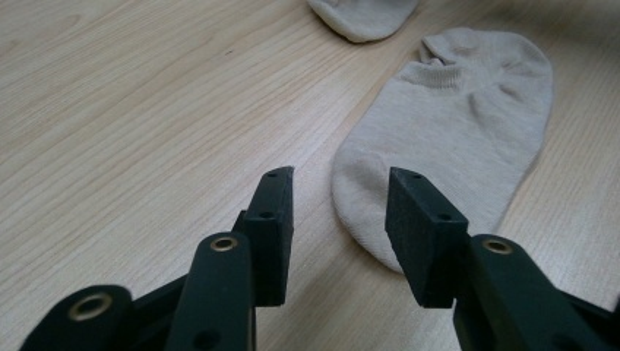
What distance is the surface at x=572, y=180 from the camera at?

6.3 in

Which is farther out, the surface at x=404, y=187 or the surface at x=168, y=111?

The surface at x=168, y=111

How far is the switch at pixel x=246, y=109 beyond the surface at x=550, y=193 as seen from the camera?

I can't see the switch here.

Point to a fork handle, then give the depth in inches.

I can't spot any fork handle.

